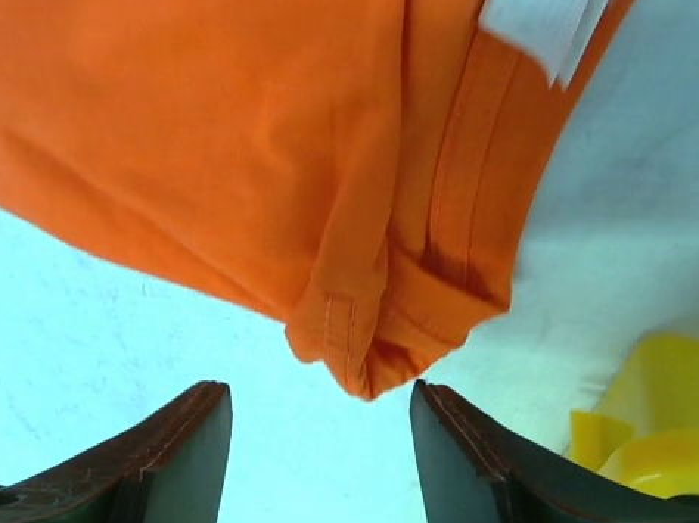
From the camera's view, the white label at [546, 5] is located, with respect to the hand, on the right.
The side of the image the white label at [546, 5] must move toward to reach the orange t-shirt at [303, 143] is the left.
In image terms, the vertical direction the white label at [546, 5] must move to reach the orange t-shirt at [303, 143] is down.
